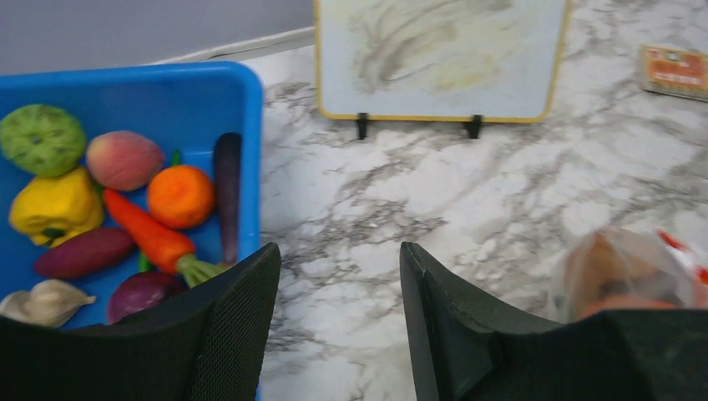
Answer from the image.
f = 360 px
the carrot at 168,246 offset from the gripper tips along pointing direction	12.6cm
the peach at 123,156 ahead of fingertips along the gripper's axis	22.2cm
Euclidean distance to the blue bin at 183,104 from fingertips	34.7cm
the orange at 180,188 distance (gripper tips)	31.2cm
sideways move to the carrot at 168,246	left by 18.8cm
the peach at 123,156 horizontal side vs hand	left
